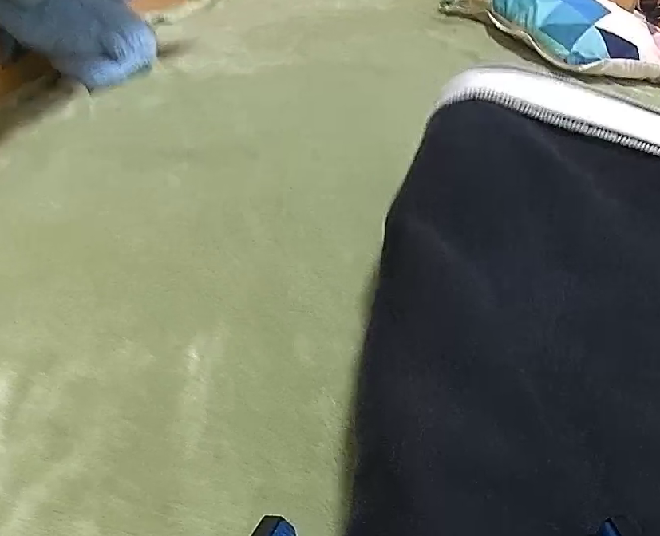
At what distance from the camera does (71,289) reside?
0.746 feet

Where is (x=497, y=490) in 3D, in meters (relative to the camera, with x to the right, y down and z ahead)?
(0.040, 0.054, 0.106)

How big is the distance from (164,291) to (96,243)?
0.070 m

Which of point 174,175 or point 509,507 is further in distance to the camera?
point 174,175

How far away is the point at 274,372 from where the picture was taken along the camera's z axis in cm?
18.3

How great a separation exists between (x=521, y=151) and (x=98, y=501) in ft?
0.715

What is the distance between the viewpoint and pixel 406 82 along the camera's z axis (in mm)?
448

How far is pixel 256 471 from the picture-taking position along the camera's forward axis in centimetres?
15.0

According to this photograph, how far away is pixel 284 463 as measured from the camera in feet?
0.500

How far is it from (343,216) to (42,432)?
7.05 inches

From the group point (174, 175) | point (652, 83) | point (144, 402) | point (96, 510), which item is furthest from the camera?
point (652, 83)

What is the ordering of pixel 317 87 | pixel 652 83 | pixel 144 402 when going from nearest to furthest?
pixel 144 402 < pixel 317 87 < pixel 652 83

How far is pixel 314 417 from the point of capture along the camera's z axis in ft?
0.546

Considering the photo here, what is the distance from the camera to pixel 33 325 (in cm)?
20.9

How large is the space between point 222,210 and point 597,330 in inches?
7.94

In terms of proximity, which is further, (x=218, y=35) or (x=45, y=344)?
(x=218, y=35)

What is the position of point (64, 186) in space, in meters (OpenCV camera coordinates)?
(-0.191, -0.069, 0.315)

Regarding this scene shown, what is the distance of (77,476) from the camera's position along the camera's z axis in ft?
0.489

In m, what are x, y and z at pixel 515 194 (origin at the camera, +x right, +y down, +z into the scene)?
(0.073, -0.032, 0.190)

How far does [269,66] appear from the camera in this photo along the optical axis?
19.22 inches

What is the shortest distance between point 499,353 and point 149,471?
4.80 inches

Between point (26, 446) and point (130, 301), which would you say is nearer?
point (26, 446)

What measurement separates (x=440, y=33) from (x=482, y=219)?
562 millimetres
